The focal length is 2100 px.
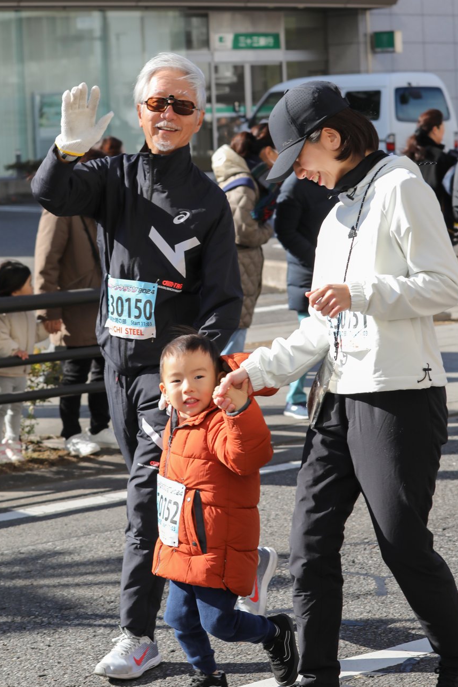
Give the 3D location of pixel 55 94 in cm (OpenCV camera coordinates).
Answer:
(-477, -686, 5797)

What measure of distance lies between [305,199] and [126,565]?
7.50 metres

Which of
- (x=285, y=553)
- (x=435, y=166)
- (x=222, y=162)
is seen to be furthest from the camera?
(x=435, y=166)

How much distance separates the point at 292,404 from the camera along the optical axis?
1536 centimetres

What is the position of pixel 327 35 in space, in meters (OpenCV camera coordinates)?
(2.96, -9.24, 63.27)

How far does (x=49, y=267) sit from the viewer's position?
1364cm

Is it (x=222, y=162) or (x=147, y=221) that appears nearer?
(x=147, y=221)

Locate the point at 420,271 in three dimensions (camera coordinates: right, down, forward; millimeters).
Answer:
(533, -202, 5870)

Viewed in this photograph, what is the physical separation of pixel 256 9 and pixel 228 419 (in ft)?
180

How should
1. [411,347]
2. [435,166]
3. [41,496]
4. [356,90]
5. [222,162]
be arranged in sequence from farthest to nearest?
[356,90], [435,166], [222,162], [41,496], [411,347]

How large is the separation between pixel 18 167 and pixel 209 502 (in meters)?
50.7

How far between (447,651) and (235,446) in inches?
34.7

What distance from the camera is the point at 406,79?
142ft

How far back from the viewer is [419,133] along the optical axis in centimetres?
1872

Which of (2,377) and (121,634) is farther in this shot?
(2,377)

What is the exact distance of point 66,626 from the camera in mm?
8225

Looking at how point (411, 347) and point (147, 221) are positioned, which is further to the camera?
point (147, 221)

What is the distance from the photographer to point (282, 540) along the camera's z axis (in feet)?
33.1

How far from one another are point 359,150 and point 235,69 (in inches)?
2142

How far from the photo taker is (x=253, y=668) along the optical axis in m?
7.31

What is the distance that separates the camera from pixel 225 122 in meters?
57.5

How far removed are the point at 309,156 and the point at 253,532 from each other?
1162 mm

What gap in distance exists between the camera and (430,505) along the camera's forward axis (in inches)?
240
